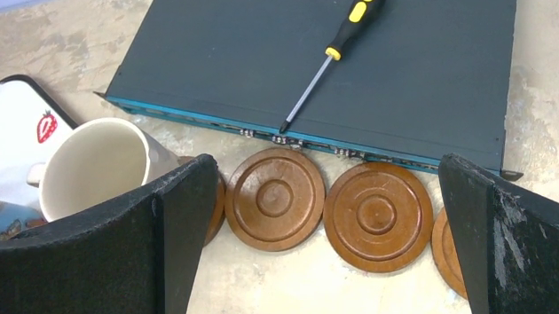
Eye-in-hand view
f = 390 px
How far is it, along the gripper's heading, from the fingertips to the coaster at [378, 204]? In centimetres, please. roughly 9.7 centimeters
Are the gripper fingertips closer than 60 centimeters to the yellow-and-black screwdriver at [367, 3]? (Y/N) Y
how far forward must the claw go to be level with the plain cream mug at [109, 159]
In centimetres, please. roughly 10.2 centimeters
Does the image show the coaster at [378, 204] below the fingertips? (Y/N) Y
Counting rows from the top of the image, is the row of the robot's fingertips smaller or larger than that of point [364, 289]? smaller
